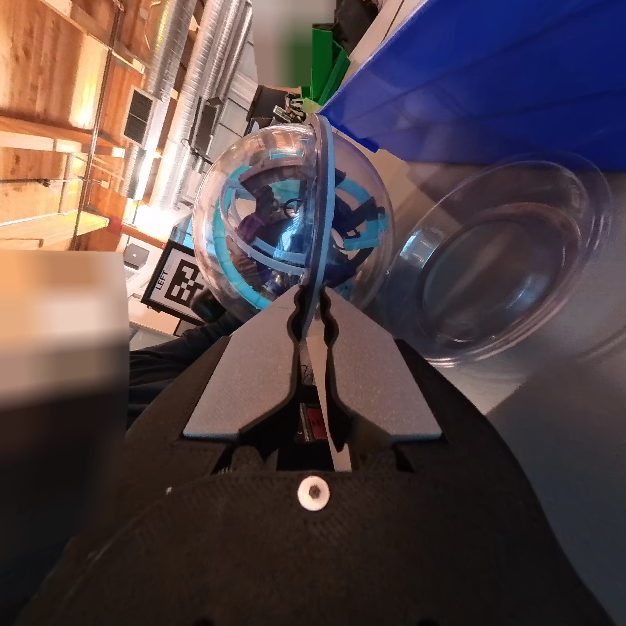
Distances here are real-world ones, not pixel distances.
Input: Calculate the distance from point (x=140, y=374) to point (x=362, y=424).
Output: 510 mm
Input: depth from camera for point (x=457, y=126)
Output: 134 mm
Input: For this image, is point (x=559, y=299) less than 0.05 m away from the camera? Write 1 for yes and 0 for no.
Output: 0
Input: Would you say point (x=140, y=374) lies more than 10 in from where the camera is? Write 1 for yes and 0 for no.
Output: 1
